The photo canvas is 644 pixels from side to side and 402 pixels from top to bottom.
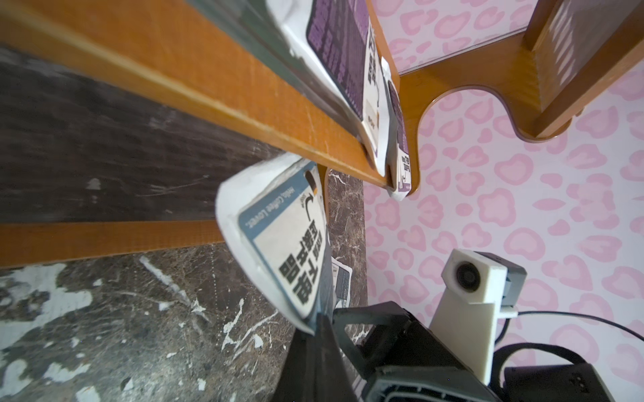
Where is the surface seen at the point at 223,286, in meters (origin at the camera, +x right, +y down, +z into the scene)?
(-0.093, 0.083, 0.232)

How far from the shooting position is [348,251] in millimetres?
513

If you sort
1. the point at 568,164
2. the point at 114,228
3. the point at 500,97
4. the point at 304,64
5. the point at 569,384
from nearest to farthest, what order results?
the point at 304,64
the point at 114,228
the point at 569,384
the point at 500,97
the point at 568,164

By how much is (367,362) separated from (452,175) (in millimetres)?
573

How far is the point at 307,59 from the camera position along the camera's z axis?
81 mm

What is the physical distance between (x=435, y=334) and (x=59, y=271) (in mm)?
268

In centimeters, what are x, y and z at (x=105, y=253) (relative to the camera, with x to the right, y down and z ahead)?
(-12.7, 3.0, 13.7)

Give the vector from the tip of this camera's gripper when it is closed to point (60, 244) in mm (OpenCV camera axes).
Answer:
(-138, -28, 27)

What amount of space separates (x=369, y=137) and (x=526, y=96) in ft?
0.75

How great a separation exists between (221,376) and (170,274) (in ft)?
0.37

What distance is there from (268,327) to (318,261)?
23.1cm

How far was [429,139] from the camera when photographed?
64.7cm

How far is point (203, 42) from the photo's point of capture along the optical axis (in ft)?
0.17

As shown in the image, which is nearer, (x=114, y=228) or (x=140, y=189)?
(x=114, y=228)

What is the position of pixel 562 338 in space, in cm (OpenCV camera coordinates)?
(54.8, 28.6, 49.6)

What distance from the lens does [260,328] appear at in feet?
0.88

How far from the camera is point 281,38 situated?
73 mm

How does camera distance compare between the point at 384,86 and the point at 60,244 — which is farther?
the point at 384,86

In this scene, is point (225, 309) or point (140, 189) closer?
point (140, 189)

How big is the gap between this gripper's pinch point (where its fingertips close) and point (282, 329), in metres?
0.24

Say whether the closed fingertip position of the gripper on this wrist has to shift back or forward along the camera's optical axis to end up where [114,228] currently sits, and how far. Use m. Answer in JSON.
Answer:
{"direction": "forward", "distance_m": 0.048}

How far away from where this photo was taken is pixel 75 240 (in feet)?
0.42

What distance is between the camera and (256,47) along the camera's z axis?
65mm

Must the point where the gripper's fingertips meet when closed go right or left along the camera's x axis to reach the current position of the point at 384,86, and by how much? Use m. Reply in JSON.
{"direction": "right", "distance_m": 0.053}

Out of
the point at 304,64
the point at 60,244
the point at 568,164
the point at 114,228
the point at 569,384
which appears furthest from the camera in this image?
the point at 568,164

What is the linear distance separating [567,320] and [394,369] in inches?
25.43

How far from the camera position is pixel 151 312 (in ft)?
0.58
